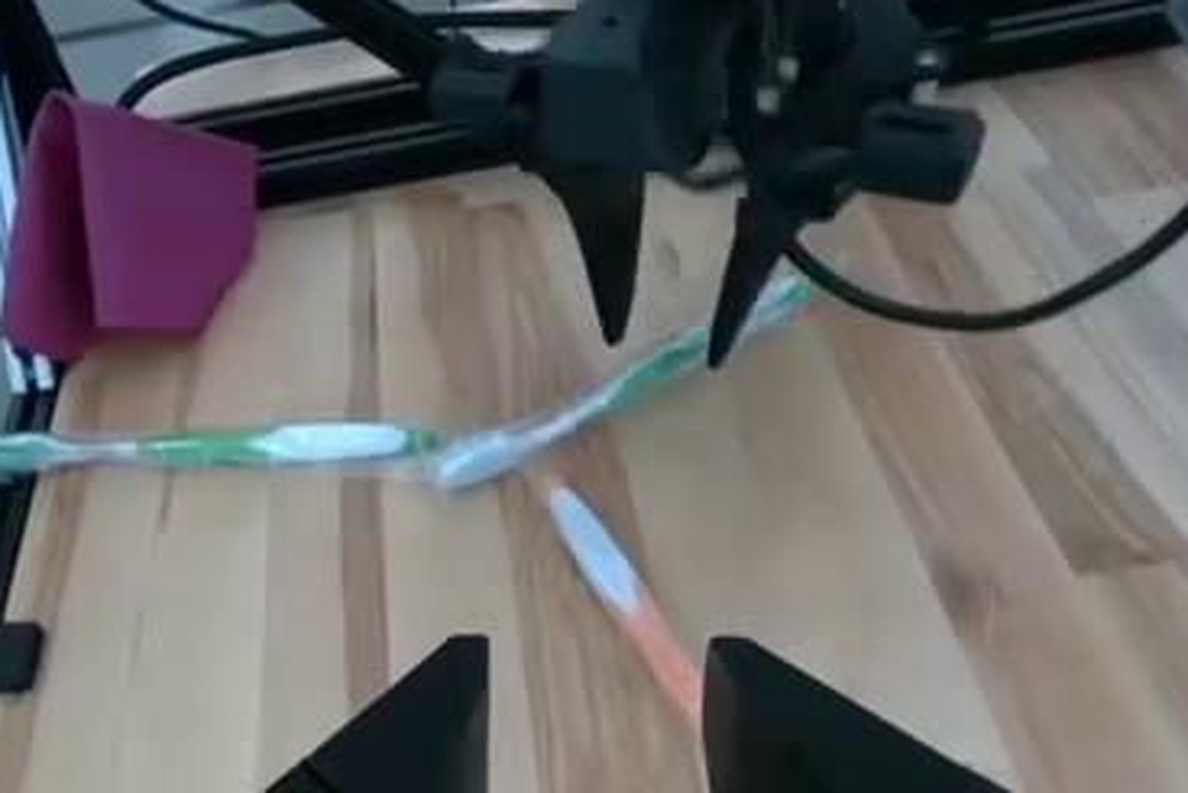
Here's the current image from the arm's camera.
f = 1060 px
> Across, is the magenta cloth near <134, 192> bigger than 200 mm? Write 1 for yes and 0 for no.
0
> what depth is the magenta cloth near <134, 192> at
17.5 in
